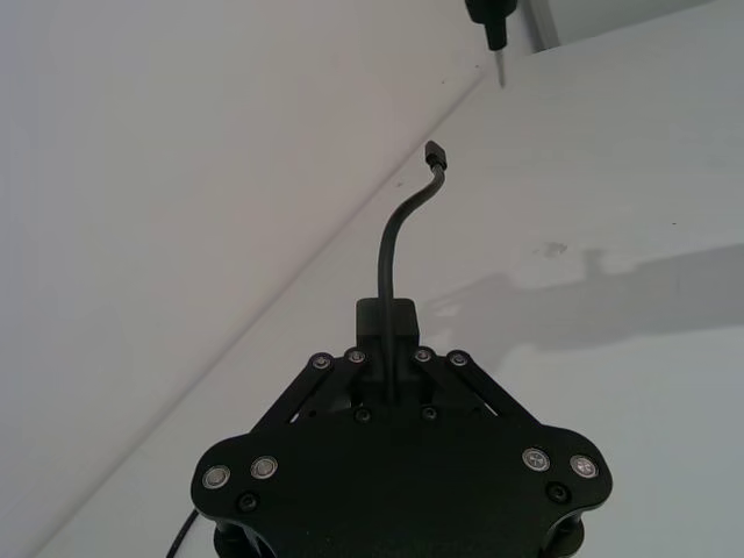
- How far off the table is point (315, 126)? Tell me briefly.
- Its height is 12.2 centimeters.
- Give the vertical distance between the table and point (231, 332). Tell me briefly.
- Its height is 0.0 centimeters.
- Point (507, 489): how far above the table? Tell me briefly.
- Its height is 16.3 centimeters.
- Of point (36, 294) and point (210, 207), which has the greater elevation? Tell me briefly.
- Point (36, 294) is higher.
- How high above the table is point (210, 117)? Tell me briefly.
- It's 20.3 centimeters up.
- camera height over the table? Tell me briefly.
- The camera is at 24.2 centimeters.
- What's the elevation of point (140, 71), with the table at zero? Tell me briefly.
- Its height is 27.3 centimeters.
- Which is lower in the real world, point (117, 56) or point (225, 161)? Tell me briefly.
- It's point (225, 161).
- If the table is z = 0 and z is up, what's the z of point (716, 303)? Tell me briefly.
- Its height is 0.0 centimeters.
